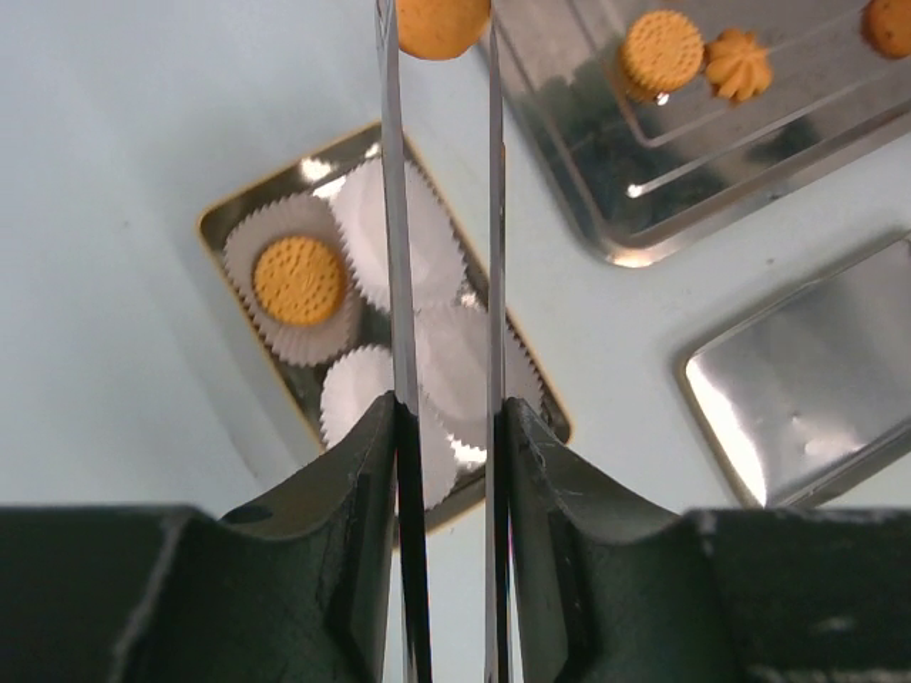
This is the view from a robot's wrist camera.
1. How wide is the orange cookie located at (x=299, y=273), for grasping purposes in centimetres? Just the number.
4.9
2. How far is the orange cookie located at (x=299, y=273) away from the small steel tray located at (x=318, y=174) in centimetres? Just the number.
5.4
